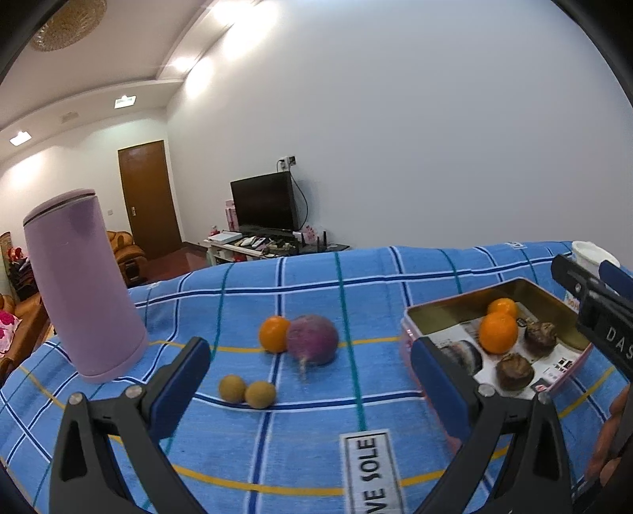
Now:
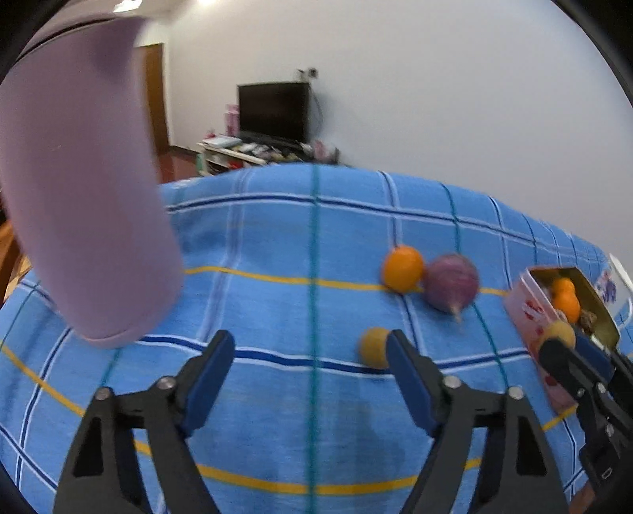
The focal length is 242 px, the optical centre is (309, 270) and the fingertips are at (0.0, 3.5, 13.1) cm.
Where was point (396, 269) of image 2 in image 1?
[264, 334]
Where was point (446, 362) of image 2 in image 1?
[293, 404]
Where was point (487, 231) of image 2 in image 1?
[381, 283]
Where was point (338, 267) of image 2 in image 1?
[233, 337]
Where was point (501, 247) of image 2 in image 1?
[402, 292]
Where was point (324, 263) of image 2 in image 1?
[223, 335]
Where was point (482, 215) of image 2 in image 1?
[375, 271]
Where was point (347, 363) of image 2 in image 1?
[212, 397]
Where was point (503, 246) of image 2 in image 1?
[405, 291]
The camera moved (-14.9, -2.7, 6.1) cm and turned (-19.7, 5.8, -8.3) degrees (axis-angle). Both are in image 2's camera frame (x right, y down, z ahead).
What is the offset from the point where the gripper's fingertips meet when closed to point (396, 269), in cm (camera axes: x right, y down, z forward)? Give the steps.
In image 1: (264, 334)
Lens distortion: small
Without the rotation = (264, 334) rotated by (19.7, -5.8, 8.3) degrees = (237, 241)
Parallax in x = 237 - 396 = -159 px
Pixels from centre = 237 - 309 = -72 px
Depth = (focal length × move right - pixels from centre × move ahead) / parallax = (242 × (-14.9) - (-72) × 6.1) / (-159) = (-3605.8 - (-439.2)) / (-159) = -3166.6 / (-159) = 19.9 cm
Right of the camera ≈ 7.4 cm
Down from the camera ≈ -0.1 cm
Offset = (right, down, depth) - fingertips = (7.4, -0.1, 19.9) - (0.0, 3.5, 13.1) = (7.4, -3.6, 6.8) cm
Would the fingertips close on that exact spot? no
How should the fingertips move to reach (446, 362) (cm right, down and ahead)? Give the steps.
In image 1: (293, 404)
Lens distortion: too large to triangulate
Depth by eye ≈ 15.1 cm
Right of the camera ≈ 10.2 cm
Down from the camera ≈ 6.9 cm
Offset = (right, down, depth) - fingertips = (10.2, 6.9, 15.1) - (0.0, 3.5, 13.1) = (10.2, 3.4, 2.0) cm
Would the fingertips close on that exact spot? no
